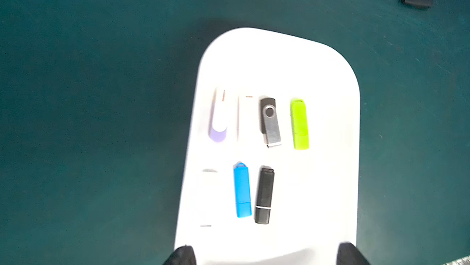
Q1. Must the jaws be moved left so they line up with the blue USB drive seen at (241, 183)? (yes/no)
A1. yes

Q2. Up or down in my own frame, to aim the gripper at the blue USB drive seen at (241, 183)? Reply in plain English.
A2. For pointing at the blue USB drive seen at (241, 183), the required vertical shift in gripper coordinates is down.

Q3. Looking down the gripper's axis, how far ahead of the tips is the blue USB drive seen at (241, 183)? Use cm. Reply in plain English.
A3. Depth-wise, along the approach, the blue USB drive seen at (241, 183) lies in front of the fingers by 13.8 centimetres.

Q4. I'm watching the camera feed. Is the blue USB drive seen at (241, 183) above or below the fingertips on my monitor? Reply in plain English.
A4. The blue USB drive seen at (241, 183) appears above the fingertips in the image.

